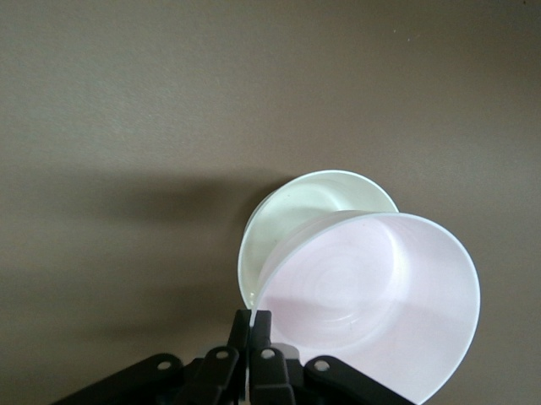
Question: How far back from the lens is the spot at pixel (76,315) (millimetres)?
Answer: about 217 millimeters

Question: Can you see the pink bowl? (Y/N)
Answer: Y

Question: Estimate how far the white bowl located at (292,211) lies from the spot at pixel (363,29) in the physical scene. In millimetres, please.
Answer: about 146 millimeters

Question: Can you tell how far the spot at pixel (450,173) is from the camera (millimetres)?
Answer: about 290 millimeters

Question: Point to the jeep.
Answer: not in the image

